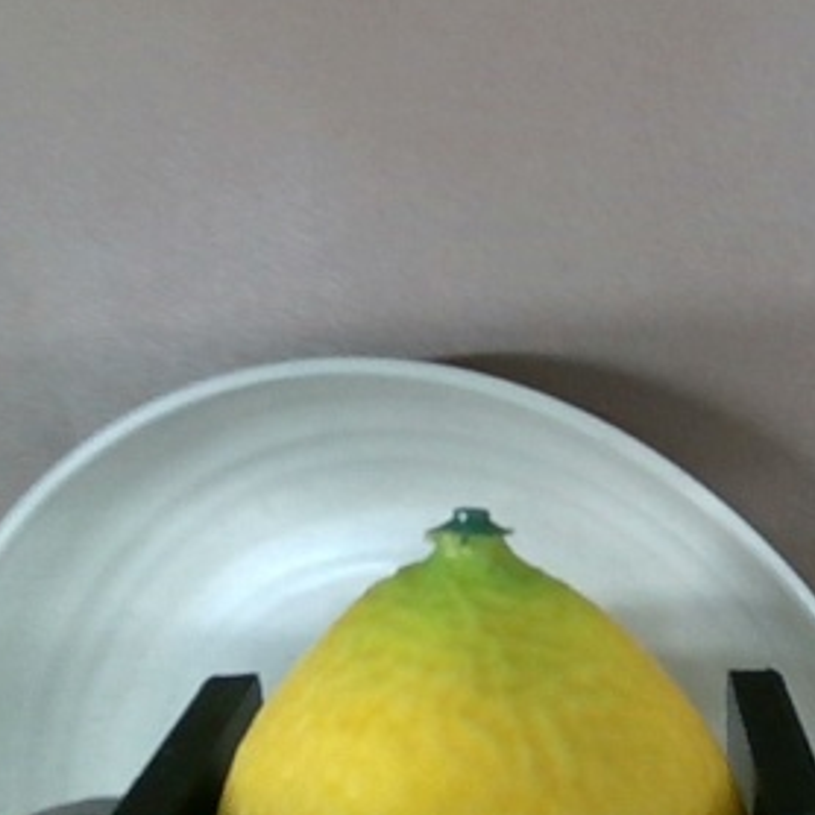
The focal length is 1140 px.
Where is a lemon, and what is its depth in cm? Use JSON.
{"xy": [482, 801], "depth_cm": 10.0}
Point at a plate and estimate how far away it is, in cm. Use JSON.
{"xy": [200, 537], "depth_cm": 21.8}
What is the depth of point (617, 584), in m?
0.200
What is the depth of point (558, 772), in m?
0.104
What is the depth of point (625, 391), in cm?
21.1
